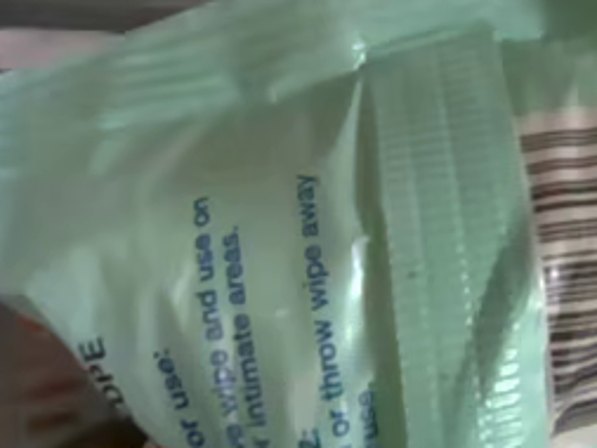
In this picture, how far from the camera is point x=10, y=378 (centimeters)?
28.3
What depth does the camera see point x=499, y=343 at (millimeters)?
67
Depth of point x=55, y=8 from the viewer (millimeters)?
187
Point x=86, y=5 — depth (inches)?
7.4
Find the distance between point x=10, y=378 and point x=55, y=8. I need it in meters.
0.146
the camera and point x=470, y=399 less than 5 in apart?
Yes
